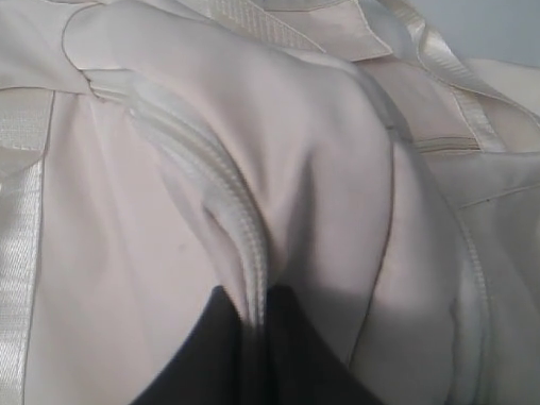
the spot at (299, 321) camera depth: 9.7 cm
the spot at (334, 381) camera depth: 7.9 cm
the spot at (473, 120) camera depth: 37.5 cm
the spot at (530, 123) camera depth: 37.6 cm
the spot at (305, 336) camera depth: 9.2 cm
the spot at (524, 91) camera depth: 39.5 cm
